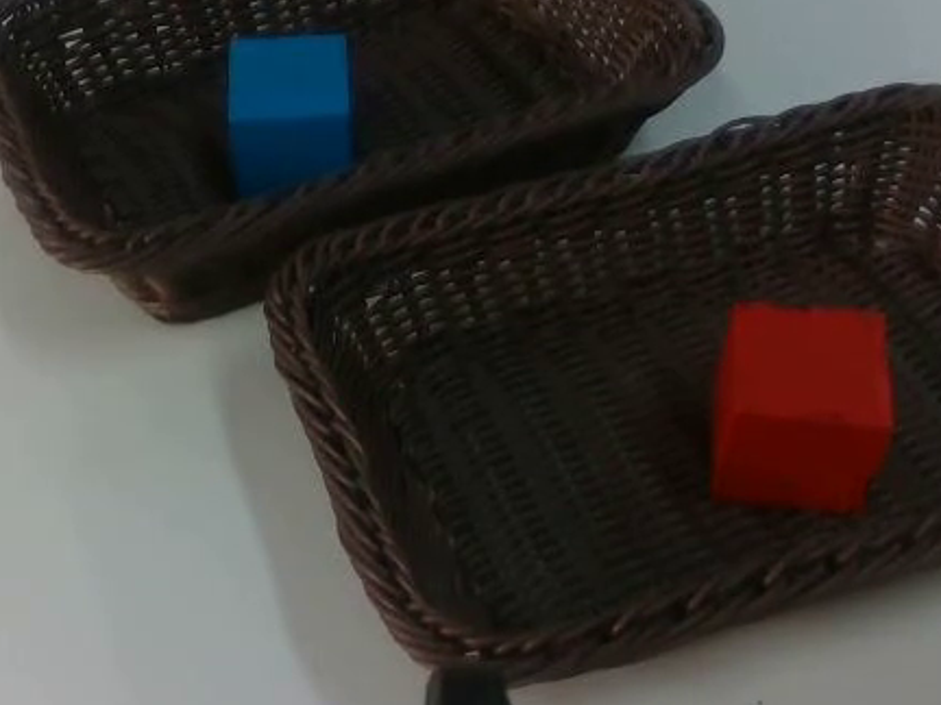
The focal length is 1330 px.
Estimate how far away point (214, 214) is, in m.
0.491
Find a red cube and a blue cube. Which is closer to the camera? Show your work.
Red cube: at (802, 434), depth ≈ 43.1 cm
Blue cube: at (288, 81), depth ≈ 54.1 cm
Depths: 43.1 < 54.1
Closer: red cube
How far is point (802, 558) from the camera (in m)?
0.392
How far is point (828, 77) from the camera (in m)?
0.633
